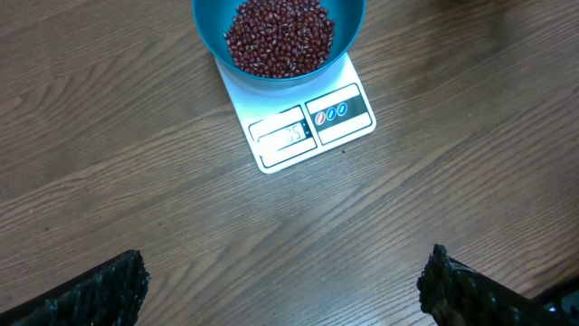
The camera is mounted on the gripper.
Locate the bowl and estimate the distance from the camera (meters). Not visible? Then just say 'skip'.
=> [204, 26], 0.29 meters
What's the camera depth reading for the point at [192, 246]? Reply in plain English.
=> Looks like 0.35 meters.
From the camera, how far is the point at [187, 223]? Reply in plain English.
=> Maybe 0.36 meters.
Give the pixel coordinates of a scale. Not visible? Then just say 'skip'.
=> [311, 122]
